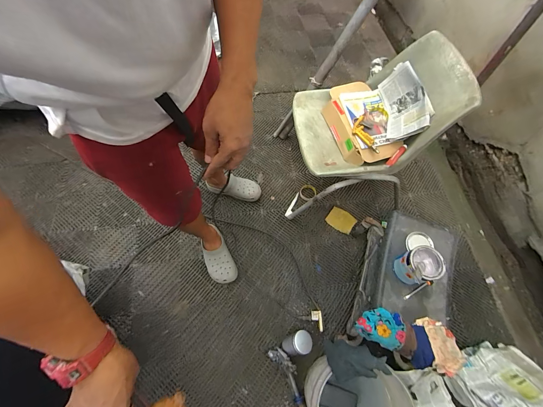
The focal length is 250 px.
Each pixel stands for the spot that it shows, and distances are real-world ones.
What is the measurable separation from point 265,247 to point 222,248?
0.205m

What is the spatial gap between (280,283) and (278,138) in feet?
2.644

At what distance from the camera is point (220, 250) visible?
1128 millimetres

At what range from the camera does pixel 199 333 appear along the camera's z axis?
3.401 feet

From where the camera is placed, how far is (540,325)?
119.5 centimetres

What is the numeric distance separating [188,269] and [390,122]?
1.068m

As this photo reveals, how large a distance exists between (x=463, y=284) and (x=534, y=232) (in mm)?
453

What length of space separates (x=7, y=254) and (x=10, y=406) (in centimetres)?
57.1

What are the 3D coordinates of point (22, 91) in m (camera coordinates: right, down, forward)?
(-0.334, -0.150, 0.335)

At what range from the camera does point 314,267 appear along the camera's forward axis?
1.167 meters

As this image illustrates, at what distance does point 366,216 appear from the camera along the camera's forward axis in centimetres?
123.4

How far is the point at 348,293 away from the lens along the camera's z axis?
111.3 cm

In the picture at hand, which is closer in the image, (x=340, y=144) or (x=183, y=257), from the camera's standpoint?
(x=340, y=144)

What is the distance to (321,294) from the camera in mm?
1114

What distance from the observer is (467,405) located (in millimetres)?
897

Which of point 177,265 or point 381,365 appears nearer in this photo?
point 381,365

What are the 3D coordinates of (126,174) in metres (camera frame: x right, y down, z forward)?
(-0.315, -0.063, 0.543)

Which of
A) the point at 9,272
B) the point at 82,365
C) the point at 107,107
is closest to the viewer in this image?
the point at 9,272

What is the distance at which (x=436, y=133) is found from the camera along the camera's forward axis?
0.844m

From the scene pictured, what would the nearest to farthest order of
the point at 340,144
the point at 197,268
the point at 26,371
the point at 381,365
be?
the point at 26,371 → the point at 381,365 → the point at 340,144 → the point at 197,268

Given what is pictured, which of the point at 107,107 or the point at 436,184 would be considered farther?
the point at 436,184

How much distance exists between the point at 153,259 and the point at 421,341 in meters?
1.080

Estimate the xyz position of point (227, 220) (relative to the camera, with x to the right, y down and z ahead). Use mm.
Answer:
(-221, 85, 1249)
